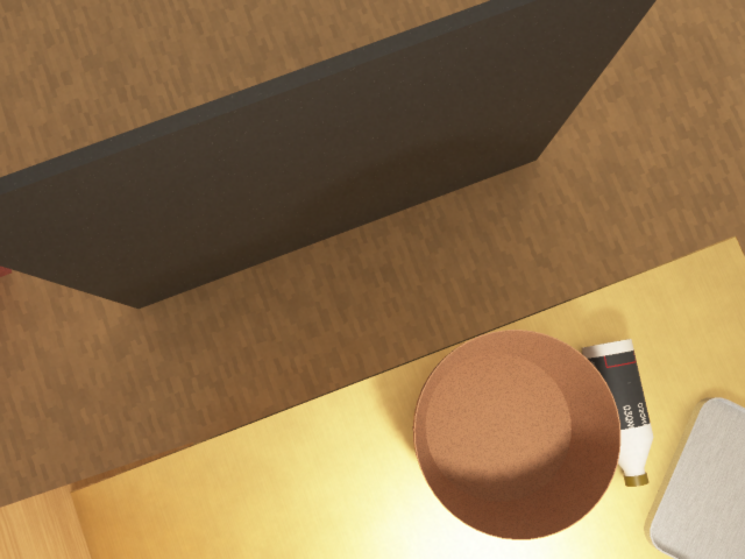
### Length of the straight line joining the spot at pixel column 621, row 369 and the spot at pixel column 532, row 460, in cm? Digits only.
17.1

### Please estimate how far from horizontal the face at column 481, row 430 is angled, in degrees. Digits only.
0

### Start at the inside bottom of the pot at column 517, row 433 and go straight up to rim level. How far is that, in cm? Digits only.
13.5

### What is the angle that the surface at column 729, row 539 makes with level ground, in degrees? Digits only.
0

